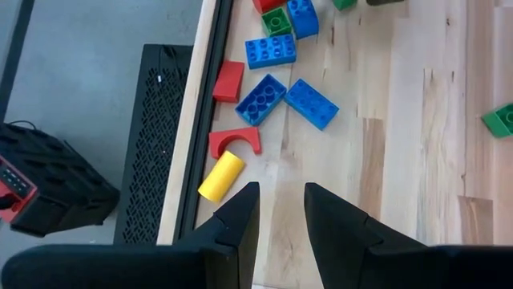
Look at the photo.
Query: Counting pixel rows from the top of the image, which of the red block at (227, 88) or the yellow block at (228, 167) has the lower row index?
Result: the red block
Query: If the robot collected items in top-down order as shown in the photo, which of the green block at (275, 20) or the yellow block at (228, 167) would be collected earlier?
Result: the green block
